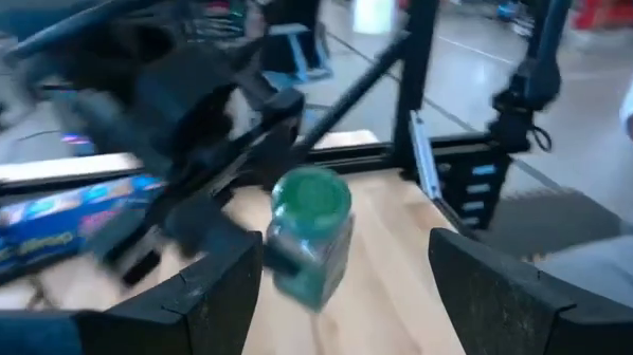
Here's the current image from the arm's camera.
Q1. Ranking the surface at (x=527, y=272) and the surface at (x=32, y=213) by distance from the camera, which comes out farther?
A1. Of the surface at (x=527, y=272) and the surface at (x=32, y=213), the one sitting further away is the surface at (x=32, y=213).

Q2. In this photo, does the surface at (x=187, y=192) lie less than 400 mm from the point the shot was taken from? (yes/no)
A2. Yes

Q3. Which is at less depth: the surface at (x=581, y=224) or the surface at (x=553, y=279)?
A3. Of the surface at (x=581, y=224) and the surface at (x=553, y=279), the one in front from the camera's view is the surface at (x=553, y=279).

